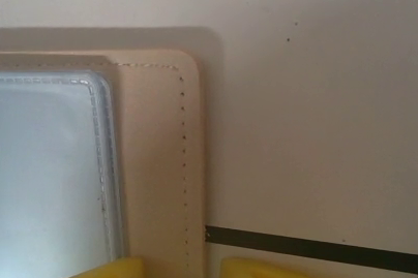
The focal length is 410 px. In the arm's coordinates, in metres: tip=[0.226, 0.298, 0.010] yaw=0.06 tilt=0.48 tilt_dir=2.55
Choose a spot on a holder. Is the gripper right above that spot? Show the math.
Holder: pixel (156, 174)
Going straight down, the gripper lands at: (184, 276)
Error right in the image ≈ -0.003 m
Error up in the image ≈ 0.025 m
Image right, in the arm's axes = (cos(yaw), sin(yaw)) = (cos(0.06), sin(0.06)) = (0.998, 0.060)
Image up, in the arm's axes = (-sin(yaw), cos(yaw)) = (-0.060, 0.998)
Move = error right × image right + error up × image up = -0.003 × (0.998, 0.060) + 0.025 × (-0.060, 0.998) = (-0.004, 0.025) m
Target = tip + move = (0.226, 0.298) + (-0.004, 0.025) = (0.222, 0.323) m
Distance to move = √((-0.004)² + 0.025²) = 0.025 m
Lined up (within 0.02 m)? 0.025 ≥ 0.02, so no
